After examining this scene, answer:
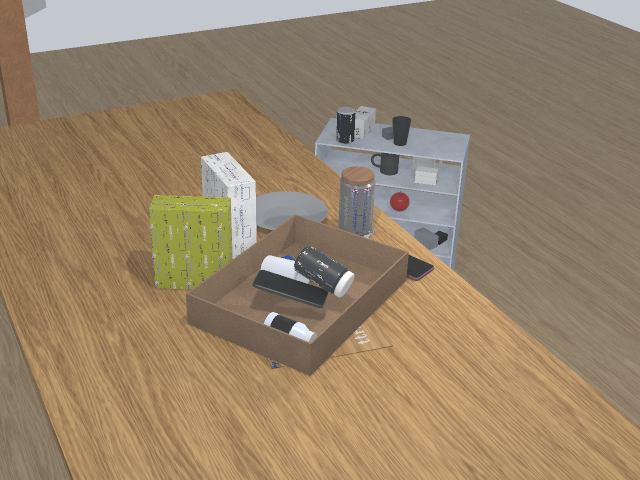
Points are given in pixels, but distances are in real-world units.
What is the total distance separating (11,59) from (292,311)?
9.116 ft

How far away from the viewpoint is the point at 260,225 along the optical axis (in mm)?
2128

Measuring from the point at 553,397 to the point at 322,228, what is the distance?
2.182 feet

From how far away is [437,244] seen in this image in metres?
3.356

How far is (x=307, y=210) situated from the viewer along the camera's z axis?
2228 millimetres

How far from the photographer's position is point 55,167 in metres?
2.422

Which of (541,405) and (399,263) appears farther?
(399,263)

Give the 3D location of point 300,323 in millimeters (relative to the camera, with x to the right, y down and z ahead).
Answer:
(-39, 165, 1740)

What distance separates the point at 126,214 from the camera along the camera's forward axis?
86.79 inches

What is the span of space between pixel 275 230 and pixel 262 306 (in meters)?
0.213

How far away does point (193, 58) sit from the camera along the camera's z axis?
234.16 inches

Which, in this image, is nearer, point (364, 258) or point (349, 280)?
point (349, 280)

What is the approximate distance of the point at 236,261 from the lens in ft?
6.221

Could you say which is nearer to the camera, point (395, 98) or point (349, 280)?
point (349, 280)

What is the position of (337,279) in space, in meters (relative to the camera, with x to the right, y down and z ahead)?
(0.036, 0.081, 1.802)

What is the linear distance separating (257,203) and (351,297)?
0.455 m

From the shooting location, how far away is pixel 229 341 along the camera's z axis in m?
1.763
